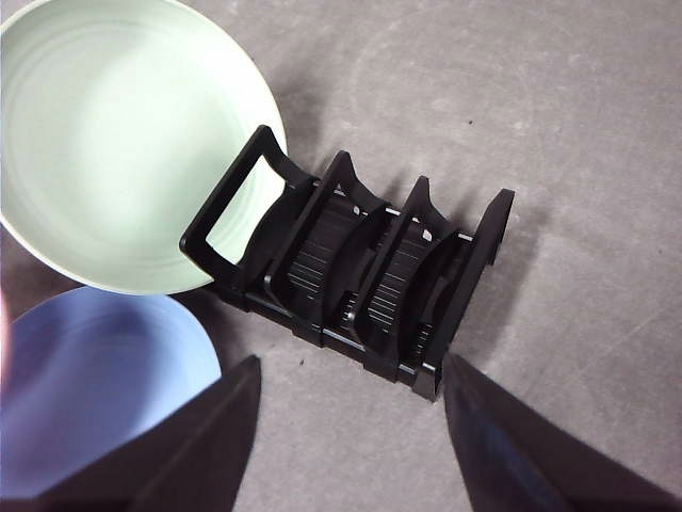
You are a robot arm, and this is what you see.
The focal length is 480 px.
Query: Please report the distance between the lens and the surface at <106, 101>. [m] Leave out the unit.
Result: 0.319
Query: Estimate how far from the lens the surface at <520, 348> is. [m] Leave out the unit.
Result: 0.316
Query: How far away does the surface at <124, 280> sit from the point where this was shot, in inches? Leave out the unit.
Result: 12.2
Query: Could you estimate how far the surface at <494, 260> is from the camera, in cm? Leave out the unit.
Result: 34.5
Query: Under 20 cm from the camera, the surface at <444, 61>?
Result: no
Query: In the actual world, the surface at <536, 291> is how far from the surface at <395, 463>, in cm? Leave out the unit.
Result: 14.8
